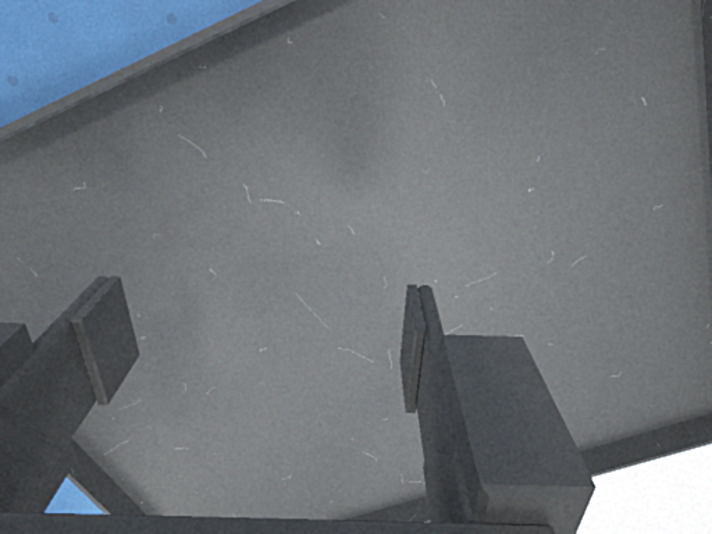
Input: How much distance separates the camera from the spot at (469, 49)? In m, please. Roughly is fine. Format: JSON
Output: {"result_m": 0.14}
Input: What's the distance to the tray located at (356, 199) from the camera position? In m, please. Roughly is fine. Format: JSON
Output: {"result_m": 0.16}
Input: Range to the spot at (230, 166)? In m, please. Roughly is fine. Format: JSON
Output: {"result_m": 0.15}
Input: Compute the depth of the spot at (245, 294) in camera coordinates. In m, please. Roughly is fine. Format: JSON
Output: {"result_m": 0.18}
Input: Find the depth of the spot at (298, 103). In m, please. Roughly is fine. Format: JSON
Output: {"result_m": 0.15}
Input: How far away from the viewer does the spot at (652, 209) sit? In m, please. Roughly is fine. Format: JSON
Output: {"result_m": 0.17}
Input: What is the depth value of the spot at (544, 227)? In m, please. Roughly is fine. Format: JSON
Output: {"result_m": 0.17}
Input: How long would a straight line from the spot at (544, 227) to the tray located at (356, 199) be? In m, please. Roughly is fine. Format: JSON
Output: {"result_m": 0.07}
